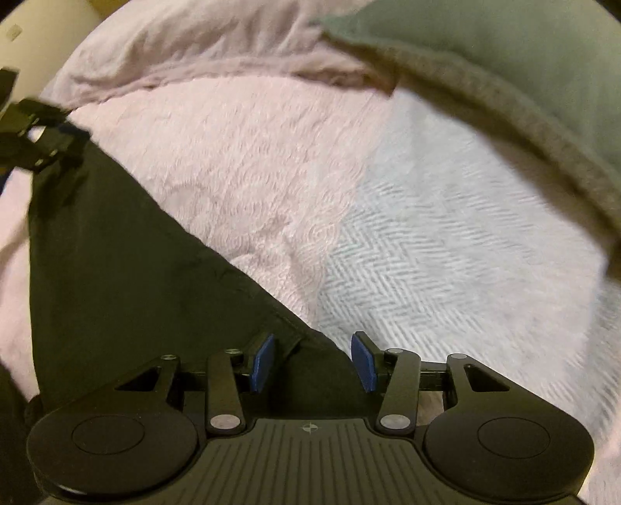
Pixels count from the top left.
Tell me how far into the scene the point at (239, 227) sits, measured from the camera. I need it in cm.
20.6 centimetres
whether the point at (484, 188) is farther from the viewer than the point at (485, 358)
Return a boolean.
True
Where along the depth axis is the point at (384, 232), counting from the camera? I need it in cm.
17.5 centimetres
